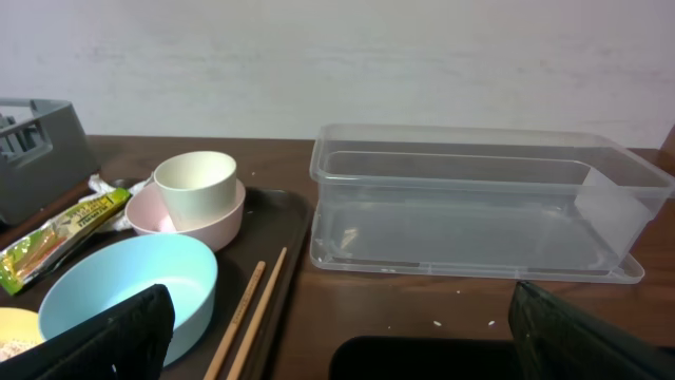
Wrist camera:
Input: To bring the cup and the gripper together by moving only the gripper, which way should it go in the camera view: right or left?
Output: left
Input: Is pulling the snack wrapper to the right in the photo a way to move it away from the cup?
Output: no
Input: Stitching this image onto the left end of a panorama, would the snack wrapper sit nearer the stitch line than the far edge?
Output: no
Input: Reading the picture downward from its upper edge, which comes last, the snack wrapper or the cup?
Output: the snack wrapper
